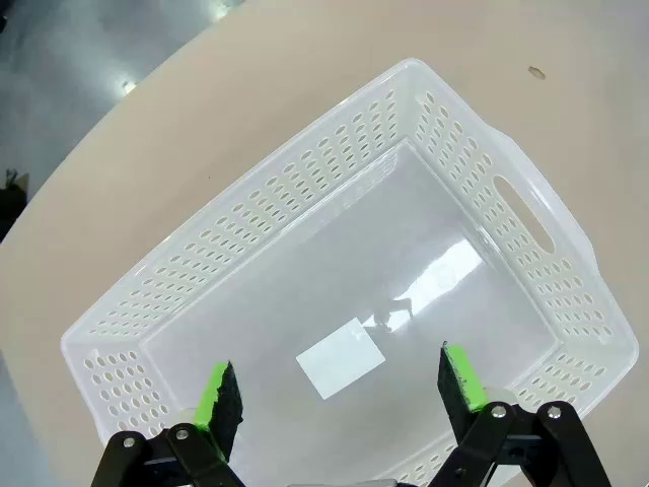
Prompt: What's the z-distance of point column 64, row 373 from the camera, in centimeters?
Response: 27.2 centimeters

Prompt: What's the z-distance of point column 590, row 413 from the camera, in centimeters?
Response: 20.3 centimeters

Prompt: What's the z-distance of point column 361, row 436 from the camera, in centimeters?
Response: 22.7 centimeters

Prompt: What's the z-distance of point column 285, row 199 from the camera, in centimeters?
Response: 22.1 centimeters

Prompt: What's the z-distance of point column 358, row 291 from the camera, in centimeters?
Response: 24.1 centimeters

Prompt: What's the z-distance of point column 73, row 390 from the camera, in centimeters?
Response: 26.9 centimeters

